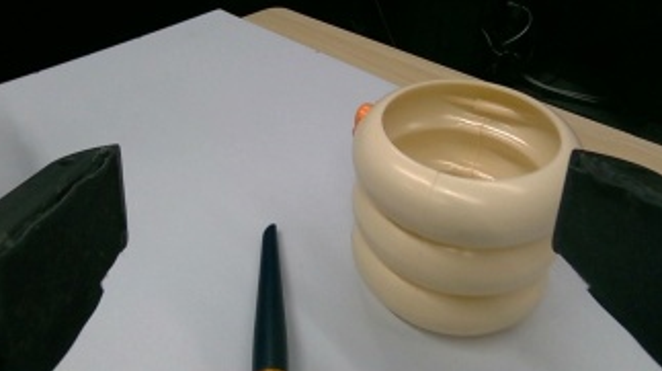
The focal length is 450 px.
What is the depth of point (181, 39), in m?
0.542
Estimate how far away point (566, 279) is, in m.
0.238
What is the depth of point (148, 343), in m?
0.229
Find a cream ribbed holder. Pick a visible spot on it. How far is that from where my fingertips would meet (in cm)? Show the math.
Where the fingertips would meet: at (329, 161), depth ≈ 11.2 cm
Cream ribbed holder: at (462, 146), depth ≈ 25.4 cm
Ahead = object depth - fingertip depth = 25.4 - 11.2 = 14.2 cm
Right of the fingertips ≈ 8.7 cm
Down from the fingertips ≈ 0.2 cm
Total distance = sqrt(ahead^2 + right^2 + down^2) = sqrt(14.2^2 + 8.7^2 + 0.2^2) = 16.7 cm
